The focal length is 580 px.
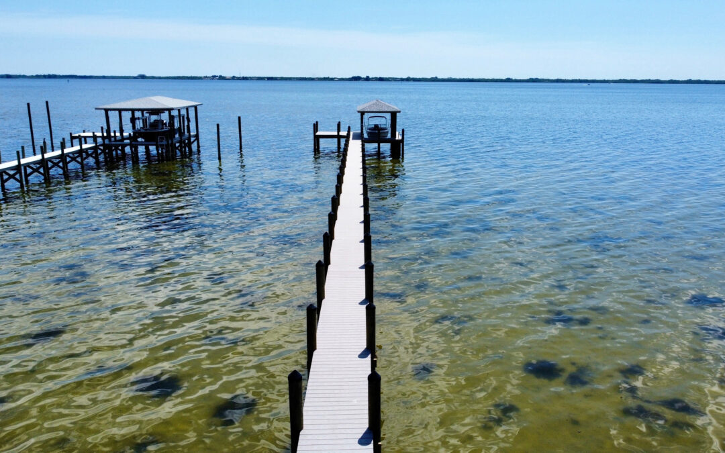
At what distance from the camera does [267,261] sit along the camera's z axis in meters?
16.6

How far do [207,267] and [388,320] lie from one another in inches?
230

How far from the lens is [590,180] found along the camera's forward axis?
29.4 m

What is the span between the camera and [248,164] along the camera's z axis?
3472 centimetres

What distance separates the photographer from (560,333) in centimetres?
1223

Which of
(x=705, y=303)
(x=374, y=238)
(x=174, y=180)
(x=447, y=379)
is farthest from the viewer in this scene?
(x=174, y=180)

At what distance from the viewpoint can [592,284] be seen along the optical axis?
14.8m

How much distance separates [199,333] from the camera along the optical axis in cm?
1221

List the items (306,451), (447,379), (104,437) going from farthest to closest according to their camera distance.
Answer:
(447,379) > (104,437) > (306,451)

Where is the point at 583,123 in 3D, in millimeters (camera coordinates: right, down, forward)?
(26430, -12353, 69438)

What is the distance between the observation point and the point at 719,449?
8.59 metres

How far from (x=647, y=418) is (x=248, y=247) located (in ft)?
39.4

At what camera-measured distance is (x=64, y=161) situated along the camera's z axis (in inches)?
1173

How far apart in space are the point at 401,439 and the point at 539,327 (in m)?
5.08

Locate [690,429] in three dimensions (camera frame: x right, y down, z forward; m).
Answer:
(5.10, 3.15, 9.04)

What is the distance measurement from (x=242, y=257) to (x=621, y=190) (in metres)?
18.5

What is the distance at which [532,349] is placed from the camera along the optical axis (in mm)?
11602

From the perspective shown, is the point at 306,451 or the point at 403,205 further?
the point at 403,205

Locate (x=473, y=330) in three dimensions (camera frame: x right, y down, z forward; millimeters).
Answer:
(2387, 2235, 12484)

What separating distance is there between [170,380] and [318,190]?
57.2ft

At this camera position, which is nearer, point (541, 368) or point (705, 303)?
point (541, 368)

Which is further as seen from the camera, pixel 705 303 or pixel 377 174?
pixel 377 174

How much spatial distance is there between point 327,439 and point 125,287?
8.80 metres
